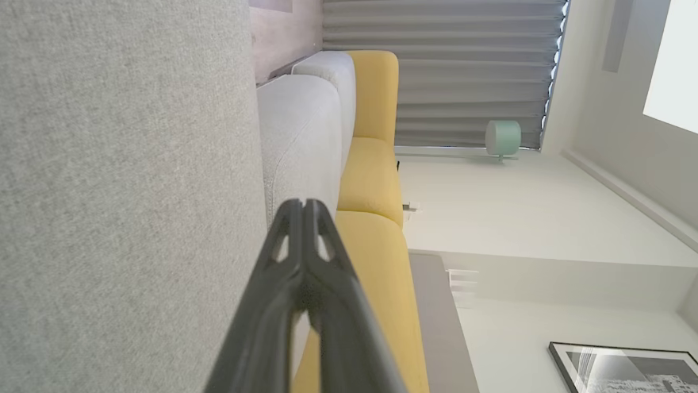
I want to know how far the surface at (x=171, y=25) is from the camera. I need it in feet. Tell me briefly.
0.6 feet from the camera.

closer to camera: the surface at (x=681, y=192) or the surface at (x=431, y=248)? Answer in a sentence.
The closer one is the surface at (x=431, y=248).

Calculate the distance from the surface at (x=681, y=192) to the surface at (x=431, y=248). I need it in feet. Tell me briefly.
Roughly 5.3 feet in a straight line.

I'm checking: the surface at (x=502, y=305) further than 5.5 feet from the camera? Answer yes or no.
yes

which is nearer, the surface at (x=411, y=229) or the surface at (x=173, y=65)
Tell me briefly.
Should be the surface at (x=173, y=65).

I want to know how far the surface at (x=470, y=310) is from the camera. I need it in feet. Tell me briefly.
Estimated at 6.8 feet.

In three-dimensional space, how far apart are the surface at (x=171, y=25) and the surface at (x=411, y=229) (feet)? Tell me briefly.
About 7.0 feet, straight-line.

